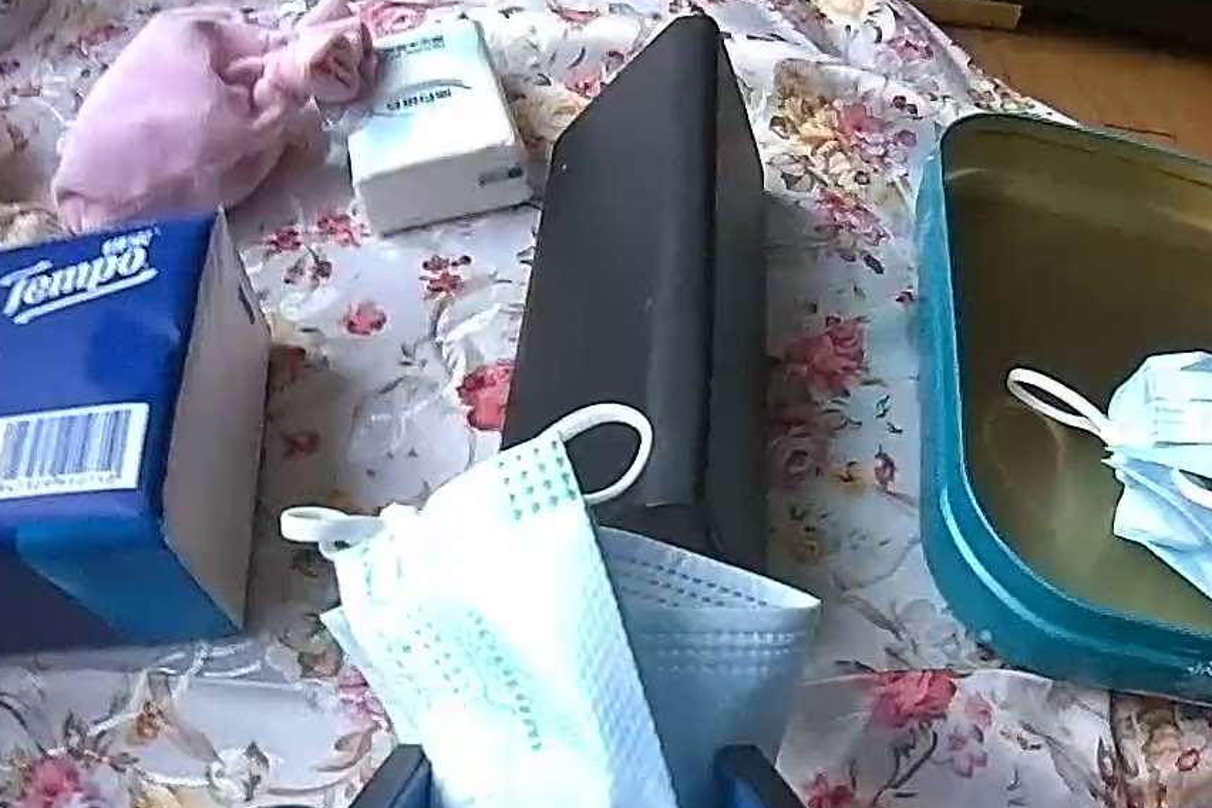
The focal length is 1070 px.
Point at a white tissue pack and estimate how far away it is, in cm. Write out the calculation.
Pixel: (431, 147)
Edges: (349, 142), (508, 107)
Size in pixels = sqrt((508 - 349)**2 + (142 - 107)**2) = 163 px
Physical size ~ 4.8 cm
Depth = focal length * physical size / size in pixels = 1070 * 4.8 / 163 = 31.5 cm
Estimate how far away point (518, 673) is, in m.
0.125
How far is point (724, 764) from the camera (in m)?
0.128
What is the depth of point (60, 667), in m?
0.239
